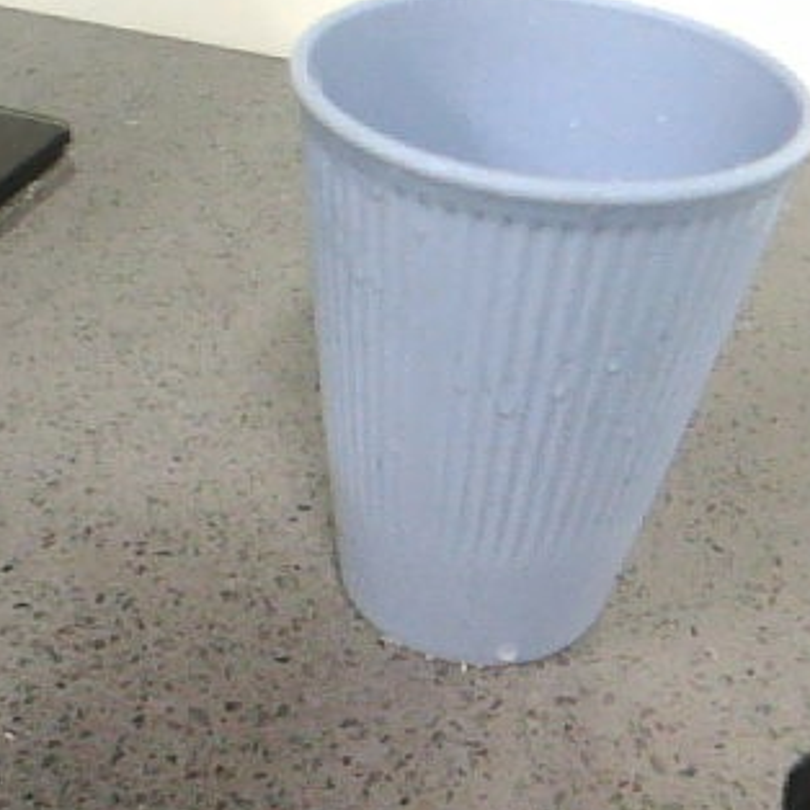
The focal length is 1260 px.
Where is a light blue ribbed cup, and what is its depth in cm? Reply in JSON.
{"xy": [486, 349], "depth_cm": 18.2}
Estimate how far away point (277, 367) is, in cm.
32.3
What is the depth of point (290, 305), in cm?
34.9
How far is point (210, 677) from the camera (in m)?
0.238
